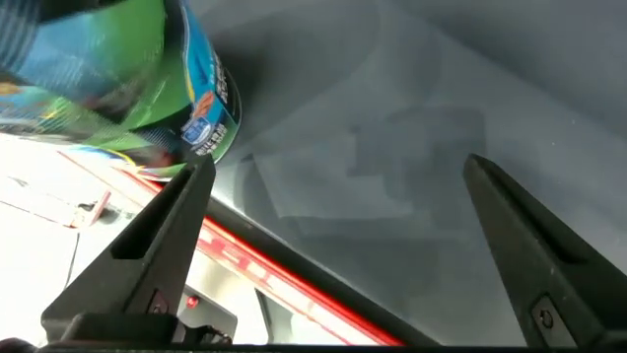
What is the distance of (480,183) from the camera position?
0.114 m

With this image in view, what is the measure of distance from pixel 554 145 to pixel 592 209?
0.035 m

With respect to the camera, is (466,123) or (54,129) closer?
(54,129)

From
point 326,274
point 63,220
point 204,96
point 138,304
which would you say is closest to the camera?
point 138,304

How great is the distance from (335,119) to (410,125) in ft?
0.124

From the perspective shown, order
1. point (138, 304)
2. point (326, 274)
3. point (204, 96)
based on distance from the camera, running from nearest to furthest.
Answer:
point (138, 304)
point (204, 96)
point (326, 274)

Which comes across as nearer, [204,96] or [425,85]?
[204,96]

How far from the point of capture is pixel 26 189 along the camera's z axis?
3.387 feet

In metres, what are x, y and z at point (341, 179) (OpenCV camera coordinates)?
(0.014, 0.002, 0.157)

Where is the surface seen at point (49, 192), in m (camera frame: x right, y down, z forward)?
(-0.828, 0.051, 1.027)

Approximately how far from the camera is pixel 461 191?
0.158 m

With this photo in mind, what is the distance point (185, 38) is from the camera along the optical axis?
10.3cm

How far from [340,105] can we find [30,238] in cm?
126.0

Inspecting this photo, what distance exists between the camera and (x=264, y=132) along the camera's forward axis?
0.521 feet

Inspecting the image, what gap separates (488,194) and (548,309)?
3.9 cm

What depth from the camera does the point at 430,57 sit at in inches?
6.71

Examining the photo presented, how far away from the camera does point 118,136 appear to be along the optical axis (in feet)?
0.324

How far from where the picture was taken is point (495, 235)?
0.106 metres

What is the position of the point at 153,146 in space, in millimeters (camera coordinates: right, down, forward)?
(-56, -10, 114)

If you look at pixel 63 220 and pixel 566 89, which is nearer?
pixel 566 89

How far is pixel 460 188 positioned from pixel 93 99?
15.1 cm

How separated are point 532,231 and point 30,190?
1.341 meters

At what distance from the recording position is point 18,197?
103.2 cm
